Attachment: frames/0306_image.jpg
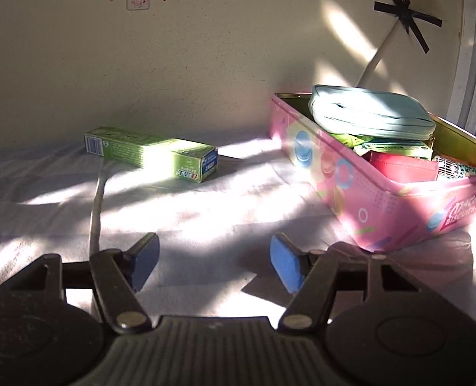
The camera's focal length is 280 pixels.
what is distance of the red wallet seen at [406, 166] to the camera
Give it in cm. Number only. 27.2
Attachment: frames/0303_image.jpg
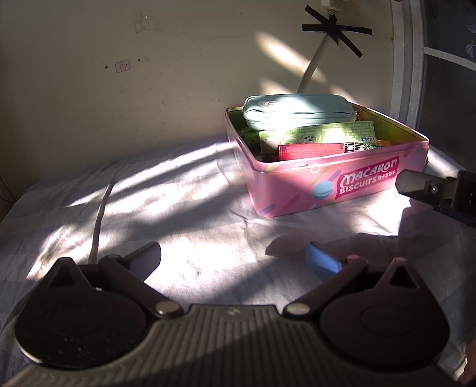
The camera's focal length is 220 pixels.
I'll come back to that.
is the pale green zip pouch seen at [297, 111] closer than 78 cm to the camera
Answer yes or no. Yes.
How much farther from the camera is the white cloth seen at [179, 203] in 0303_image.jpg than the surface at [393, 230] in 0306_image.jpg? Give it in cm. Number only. 10.0
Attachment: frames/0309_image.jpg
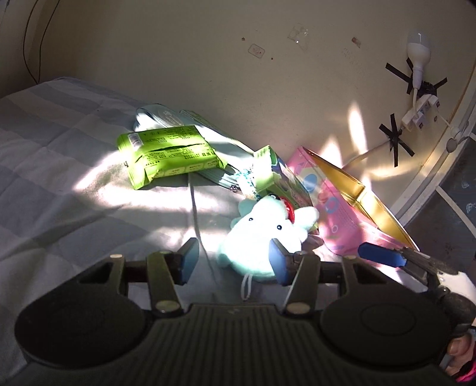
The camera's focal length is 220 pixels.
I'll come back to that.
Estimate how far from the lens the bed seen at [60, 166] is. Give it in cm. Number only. 18.7
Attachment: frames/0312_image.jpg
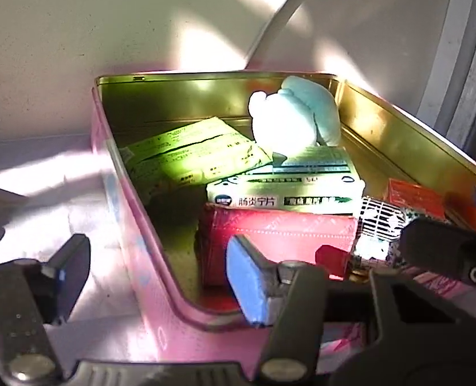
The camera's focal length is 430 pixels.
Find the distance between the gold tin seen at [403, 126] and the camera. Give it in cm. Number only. 43.2
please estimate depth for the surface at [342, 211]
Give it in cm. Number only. 30.5
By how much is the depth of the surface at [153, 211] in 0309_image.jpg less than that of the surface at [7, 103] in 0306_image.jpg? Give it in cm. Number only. 11.0
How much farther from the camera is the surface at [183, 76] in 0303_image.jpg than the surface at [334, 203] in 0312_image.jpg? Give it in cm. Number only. 11.4
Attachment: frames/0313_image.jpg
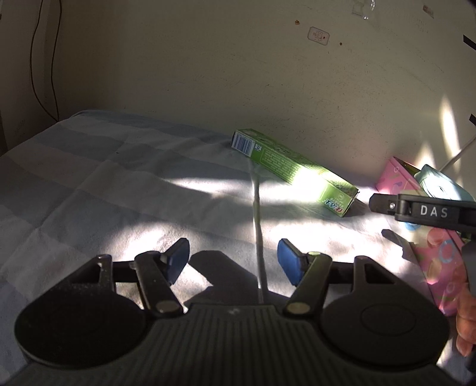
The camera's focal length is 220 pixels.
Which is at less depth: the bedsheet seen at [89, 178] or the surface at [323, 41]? bedsheet seen at [89, 178]
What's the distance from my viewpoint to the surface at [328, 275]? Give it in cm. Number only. 8.4
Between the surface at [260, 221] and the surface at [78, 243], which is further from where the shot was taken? surface at [260, 221]
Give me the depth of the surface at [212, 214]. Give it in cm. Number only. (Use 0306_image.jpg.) 26.6
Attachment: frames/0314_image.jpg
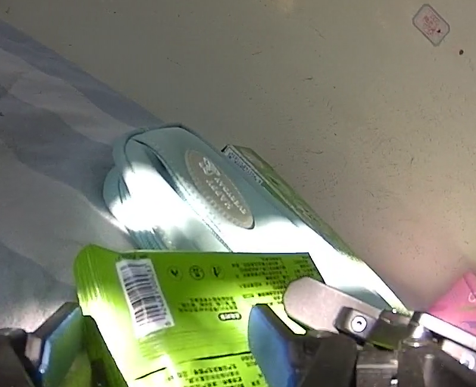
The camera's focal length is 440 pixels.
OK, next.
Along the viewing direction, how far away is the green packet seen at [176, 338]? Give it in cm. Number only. 14.4
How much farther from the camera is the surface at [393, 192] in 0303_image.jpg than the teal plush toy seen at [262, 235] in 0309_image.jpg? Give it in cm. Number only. 7.2
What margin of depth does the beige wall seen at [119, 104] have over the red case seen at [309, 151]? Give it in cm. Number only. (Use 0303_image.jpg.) 13.9
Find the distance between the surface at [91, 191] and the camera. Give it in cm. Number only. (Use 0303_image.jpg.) 37.3
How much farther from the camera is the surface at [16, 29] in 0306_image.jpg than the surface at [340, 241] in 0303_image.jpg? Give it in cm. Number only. 5.6
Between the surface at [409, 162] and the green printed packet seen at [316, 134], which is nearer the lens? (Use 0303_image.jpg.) surface at [409, 162]
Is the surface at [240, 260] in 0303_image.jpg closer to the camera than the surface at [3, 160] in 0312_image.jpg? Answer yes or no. Yes.
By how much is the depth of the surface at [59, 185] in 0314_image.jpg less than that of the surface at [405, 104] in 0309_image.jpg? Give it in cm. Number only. 27.0
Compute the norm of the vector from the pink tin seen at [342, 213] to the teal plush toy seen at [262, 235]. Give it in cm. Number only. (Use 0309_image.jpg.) 19.5
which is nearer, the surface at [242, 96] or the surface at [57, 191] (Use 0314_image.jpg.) surface at [57, 191]
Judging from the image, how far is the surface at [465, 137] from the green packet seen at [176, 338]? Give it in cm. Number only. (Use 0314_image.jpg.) 35.9
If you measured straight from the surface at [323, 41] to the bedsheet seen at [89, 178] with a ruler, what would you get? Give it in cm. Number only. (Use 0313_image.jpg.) 37.8
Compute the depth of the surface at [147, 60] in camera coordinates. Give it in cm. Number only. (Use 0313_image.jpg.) 31.8
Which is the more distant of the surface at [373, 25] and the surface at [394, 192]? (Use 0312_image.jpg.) surface at [373, 25]
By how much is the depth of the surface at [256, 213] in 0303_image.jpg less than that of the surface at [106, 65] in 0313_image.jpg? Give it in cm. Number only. 5.1
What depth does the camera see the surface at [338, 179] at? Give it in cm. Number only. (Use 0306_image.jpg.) 26.0
